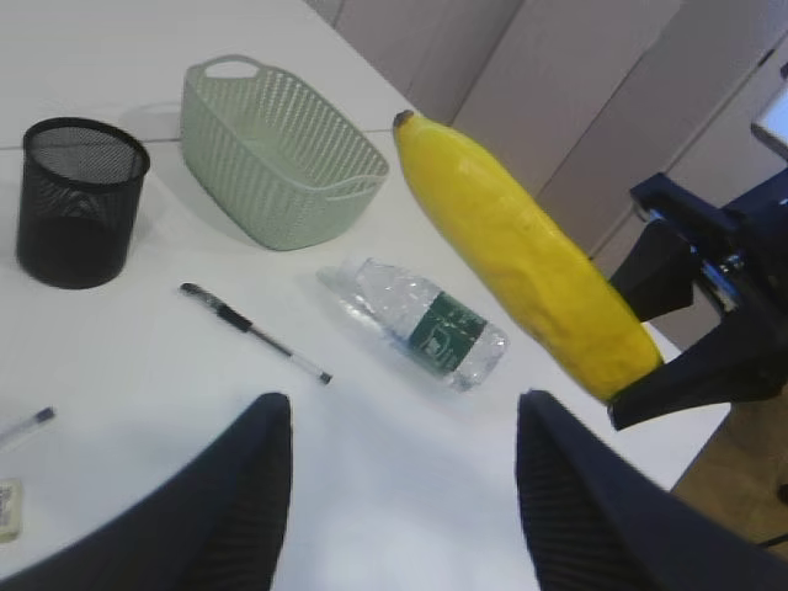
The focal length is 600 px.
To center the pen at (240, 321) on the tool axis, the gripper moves 13.5 cm left and 14.8 cm down.
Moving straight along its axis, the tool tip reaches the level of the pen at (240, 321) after 36.3 cm.
